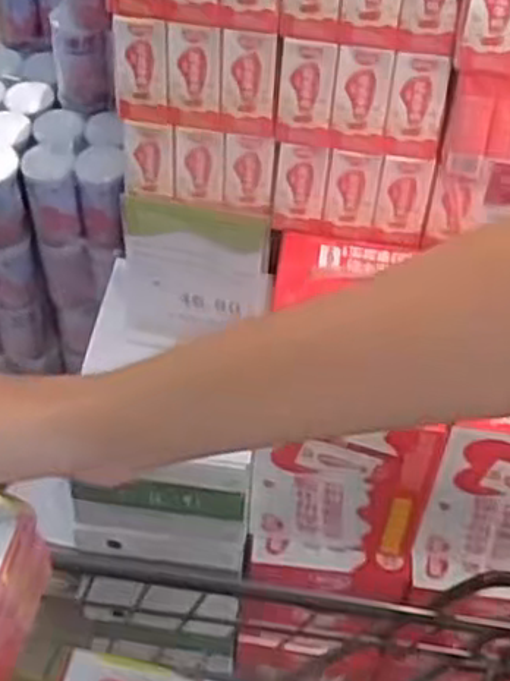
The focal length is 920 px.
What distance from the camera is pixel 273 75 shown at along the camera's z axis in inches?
35.75

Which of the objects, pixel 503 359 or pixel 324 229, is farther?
pixel 324 229

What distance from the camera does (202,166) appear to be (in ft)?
3.359

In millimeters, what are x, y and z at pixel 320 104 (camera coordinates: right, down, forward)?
(68, -244, 930)

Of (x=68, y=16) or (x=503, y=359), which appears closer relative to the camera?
(x=503, y=359)

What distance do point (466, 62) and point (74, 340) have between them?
778mm

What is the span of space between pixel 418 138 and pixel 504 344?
602 mm

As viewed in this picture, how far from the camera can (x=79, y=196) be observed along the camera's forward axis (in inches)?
44.41

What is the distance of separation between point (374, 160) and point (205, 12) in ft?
0.813

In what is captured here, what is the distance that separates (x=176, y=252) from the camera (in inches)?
37.63

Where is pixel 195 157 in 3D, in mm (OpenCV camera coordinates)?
(-66, -205, 1013)

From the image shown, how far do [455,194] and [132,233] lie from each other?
349mm

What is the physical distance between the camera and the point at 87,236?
117.2 cm

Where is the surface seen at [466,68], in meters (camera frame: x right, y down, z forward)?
(0.202, -0.258, 0.845)

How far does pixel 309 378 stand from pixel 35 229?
0.867 metres

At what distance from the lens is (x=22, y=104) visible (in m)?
1.173

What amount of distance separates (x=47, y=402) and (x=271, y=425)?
0.094 meters

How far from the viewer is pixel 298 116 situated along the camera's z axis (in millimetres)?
943

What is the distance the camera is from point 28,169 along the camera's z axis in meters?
1.110

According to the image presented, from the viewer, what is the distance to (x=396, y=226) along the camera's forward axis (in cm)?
103.9
